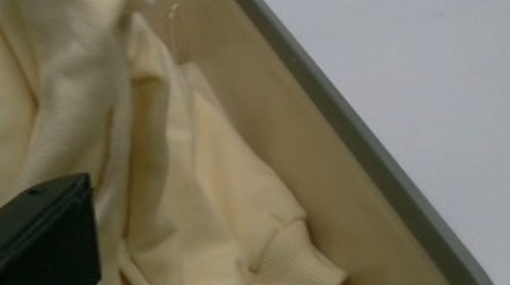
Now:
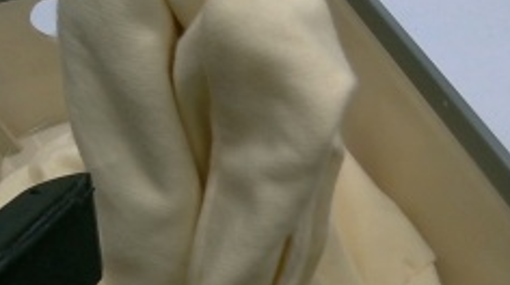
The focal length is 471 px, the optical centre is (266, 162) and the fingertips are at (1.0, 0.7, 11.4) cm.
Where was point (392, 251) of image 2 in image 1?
[261, 207]
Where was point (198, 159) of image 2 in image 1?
[29, 81]
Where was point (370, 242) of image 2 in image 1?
[242, 200]
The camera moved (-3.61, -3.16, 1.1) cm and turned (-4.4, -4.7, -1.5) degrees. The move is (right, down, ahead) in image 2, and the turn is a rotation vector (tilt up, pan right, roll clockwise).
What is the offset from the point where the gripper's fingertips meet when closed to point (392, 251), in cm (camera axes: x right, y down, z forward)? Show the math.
Match in image 1: (261, 207)
Lens distortion: small
Without the rotation = (261, 207) rotated by (4.4, 4.7, 1.5) degrees = (299, 171)
Disparity in x = 299 − 392 = -93 px
Pixels from centre = 299 − 266 = 33 px
Depth = (focal length × move right − pixels from centre × move ahead) ÷ disparity = (471 × (-3.61) − 33 × 1.1) ÷ (-93) = (-1700.31 − 36.3) ÷ (-93) = -1736.61 ÷ (-93) = 18.7 cm
Right of the camera = (x − centre x) × depth ÷ focal length = (392 − 266) × 18.7 ÷ 471 = 5.0 cm
Down from the camera = (y − centre y) × depth ÷ focal length = (251 − 162) × 18.7 ÷ 471 = 3.5 cm
Offset = (right, down, depth) − fingertips = (5.0, 3.5, 18.7) − (1.0, 0.7, 11.4) = (4.0, 2.8, 7.3) cm
If I closed now, would that point be between the fingertips? no
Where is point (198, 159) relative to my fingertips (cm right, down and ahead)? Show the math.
Match in image 1: (29, 81)
Lens distortion: small
Without the rotation = (29, 81) rotated by (4.4, 4.7, 1.5) degrees = (75, 41)
Disparity in x = 75 − 198 = -123 px
Pixels from centre = 75 − 266 = -191 px
Depth = (focal length × move right − pixels from centre × move ahead) ÷ disparity = (471 × (-3.61) − (-191) × 1.1) ÷ (-123) = (-1700.31 − (-210.1)) ÷ (-123) = -1490.21 ÷ (-123) = 12.1 cm
Right of the camera = (x − centre x) × depth ÷ focal length = (198 − 266) × 12.1 ÷ 471 = -1.7 cm
Down from the camera = (y − centre y) × depth ÷ focal length = (159 − 162) × 12.1 ÷ 471 = -0.1 cm
Offset = (right, down, depth) − fingertips = (-1.7, -0.1, 12.1) − (1.0, 0.7, 11.4) = (-2.7, -0.8, 0.7) cm
If I closed now, would that point be between the fingertips? maybe
